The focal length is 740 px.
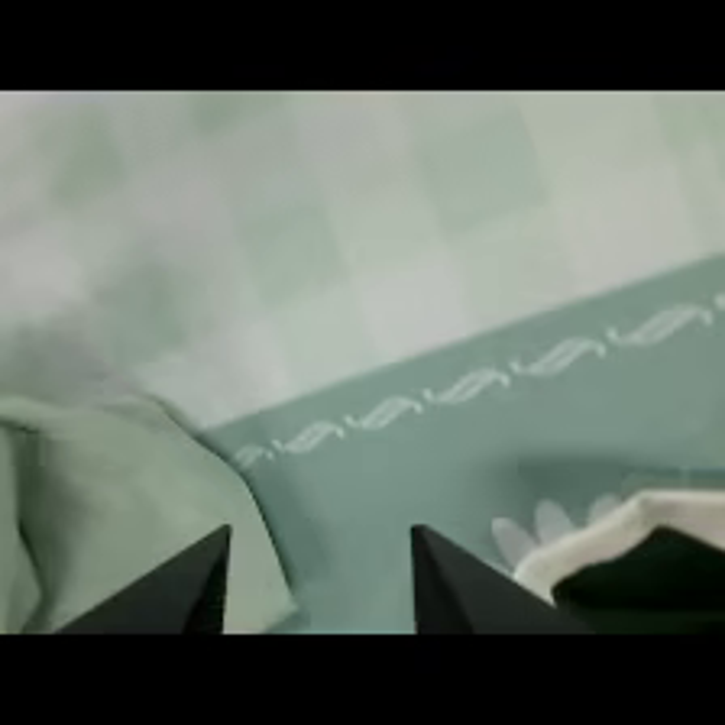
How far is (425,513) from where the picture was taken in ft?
1.041

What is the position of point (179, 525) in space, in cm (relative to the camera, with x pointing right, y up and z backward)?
(-6.6, -6.0, -36.0)

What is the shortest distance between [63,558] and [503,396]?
0.239 m

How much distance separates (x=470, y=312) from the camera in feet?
0.971

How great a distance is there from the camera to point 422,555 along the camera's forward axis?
17.9 centimetres

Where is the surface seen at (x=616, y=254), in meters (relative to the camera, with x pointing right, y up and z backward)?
(0.111, 0.055, -0.274)

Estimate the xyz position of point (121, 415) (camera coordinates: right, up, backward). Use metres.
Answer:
(-0.095, -0.006, -0.363)

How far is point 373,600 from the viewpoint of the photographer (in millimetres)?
335

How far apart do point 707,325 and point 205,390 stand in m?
0.208

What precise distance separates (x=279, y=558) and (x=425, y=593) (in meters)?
0.178

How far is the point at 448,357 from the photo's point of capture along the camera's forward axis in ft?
0.991

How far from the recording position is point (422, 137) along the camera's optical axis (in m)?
0.290

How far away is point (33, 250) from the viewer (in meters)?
0.363

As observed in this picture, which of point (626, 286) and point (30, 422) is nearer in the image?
point (626, 286)

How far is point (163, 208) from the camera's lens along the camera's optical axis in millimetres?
334

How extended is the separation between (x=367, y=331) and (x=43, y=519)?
0.200 m

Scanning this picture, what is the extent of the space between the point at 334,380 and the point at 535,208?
106mm

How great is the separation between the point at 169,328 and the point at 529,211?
166 millimetres

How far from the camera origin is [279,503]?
0.342m
